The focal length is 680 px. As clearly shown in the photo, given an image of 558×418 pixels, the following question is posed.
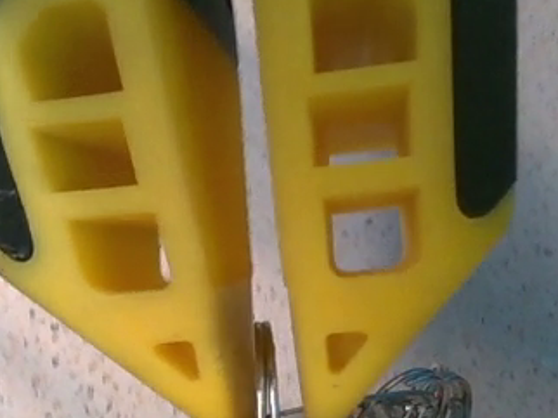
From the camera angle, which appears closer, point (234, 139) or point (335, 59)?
point (335, 59)

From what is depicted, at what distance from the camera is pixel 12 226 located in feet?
0.262

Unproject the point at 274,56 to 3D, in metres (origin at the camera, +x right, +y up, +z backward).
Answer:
(-0.001, 0.016, -0.071)

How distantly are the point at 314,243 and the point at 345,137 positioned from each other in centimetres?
1.4

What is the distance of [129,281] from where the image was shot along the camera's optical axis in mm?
85

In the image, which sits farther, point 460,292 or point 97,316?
point 460,292

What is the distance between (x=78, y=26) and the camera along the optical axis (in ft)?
0.244

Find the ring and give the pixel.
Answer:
[266, 398]

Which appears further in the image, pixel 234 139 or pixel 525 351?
pixel 525 351

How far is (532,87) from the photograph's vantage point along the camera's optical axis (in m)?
0.444

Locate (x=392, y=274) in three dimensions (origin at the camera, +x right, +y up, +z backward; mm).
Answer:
(13, -8, -78)

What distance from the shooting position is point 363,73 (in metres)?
0.071

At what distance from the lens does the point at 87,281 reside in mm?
81

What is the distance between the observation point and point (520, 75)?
44.7cm

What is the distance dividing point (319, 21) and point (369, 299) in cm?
3.2

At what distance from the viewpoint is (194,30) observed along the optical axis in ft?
0.293
